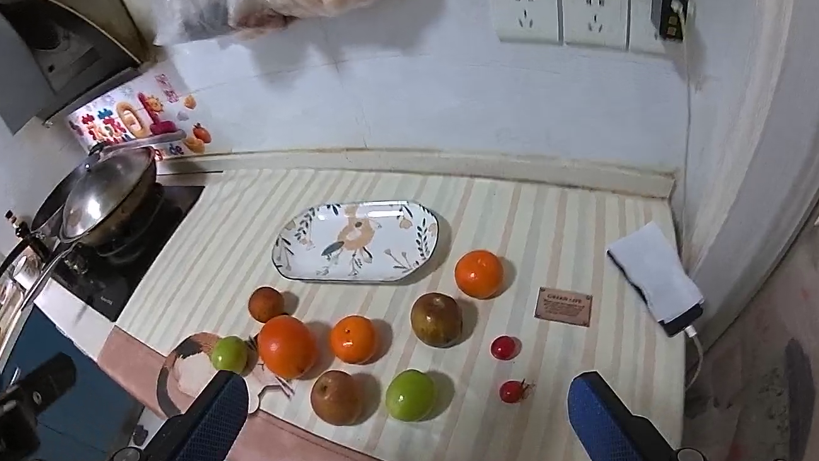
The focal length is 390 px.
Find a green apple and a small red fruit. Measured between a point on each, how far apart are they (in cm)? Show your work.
Green apple: at (410, 393), depth ≈ 42.0 cm
Small red fruit: at (512, 391), depth ≈ 42.4 cm
Gap across the image ≈ 11.8 cm
Depth gap = 42.4 − 42.0 = 0.4 cm
Total distance = √(gap across the image² + depth gap²) = √(11.8² + 0.4²) = 11.8 cm
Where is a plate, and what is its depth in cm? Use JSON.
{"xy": [372, 243], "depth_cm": 62.6}
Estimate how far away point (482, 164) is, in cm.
65.3
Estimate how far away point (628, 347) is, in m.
0.43
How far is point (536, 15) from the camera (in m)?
0.41
